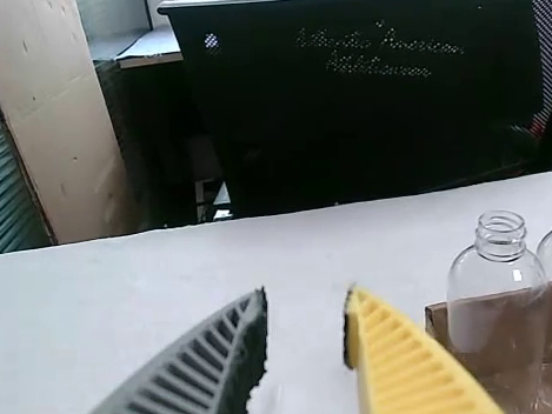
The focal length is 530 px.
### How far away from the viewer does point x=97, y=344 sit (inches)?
14.5 in

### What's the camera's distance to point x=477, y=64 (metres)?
0.539 m

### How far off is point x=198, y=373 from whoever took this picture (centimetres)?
9.7 cm

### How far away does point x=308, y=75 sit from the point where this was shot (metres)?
0.548 m

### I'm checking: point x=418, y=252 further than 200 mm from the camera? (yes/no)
yes

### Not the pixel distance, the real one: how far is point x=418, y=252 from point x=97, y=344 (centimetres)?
23.8 cm

